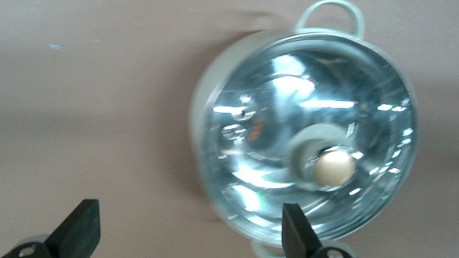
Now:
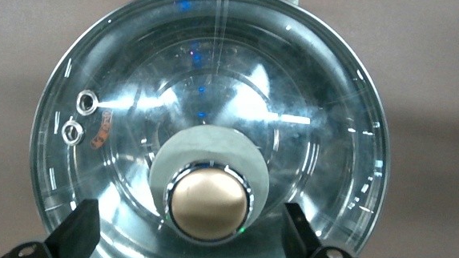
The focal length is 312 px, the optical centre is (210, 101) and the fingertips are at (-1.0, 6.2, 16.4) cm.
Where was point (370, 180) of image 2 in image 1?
[399, 147]
